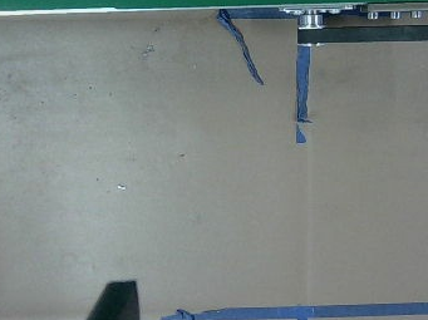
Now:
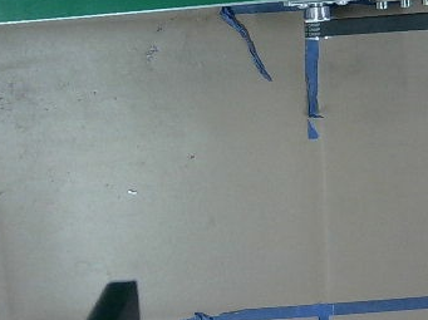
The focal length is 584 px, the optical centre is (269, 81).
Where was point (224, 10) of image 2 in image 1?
[220, 13]
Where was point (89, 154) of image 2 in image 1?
[82, 148]
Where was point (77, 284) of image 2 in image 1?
[62, 276]
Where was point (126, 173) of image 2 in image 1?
[116, 169]
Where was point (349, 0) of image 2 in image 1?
[342, 9]
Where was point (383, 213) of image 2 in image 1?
[365, 219]
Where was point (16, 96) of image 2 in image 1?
[14, 87]
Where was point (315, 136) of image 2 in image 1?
[303, 140]
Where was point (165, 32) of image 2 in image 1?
[162, 32]
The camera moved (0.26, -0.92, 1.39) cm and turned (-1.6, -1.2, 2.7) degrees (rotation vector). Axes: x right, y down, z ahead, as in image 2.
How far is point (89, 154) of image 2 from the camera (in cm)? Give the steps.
Same point in image 1: (82, 148)
Lens distortion: small
Without the rotation = (82, 148) rotated by (1.6, 1.2, -2.7) degrees = (99, 140)
Parallax in y = 140 - 154 = -14 px
Pixels from centre = 140 - 81 = 59 px
Depth = (focal length · move down - pixels from centre · move ahead) / parallax = (584 · (-0.92) - 59 · 1.39) / (-14) = (-537.28 - 82.01) / (-14) = -619.29 / (-14) = 44.2 cm
